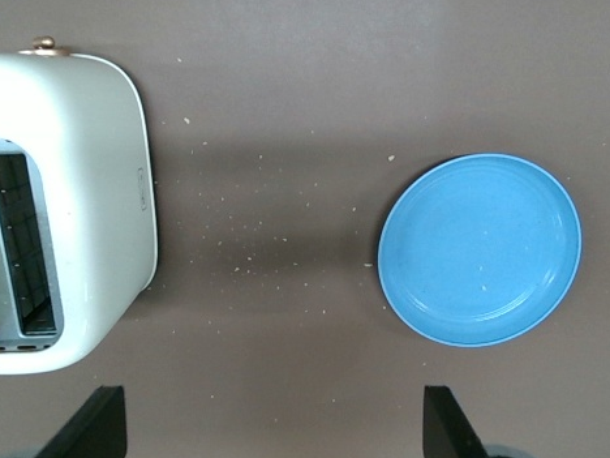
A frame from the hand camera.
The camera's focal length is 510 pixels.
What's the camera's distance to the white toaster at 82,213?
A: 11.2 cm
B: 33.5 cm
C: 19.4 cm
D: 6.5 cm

B

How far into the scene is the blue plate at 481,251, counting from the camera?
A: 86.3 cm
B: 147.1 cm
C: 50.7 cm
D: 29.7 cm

C

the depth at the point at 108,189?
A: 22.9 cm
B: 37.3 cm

B

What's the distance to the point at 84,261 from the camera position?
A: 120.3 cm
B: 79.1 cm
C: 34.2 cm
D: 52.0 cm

C

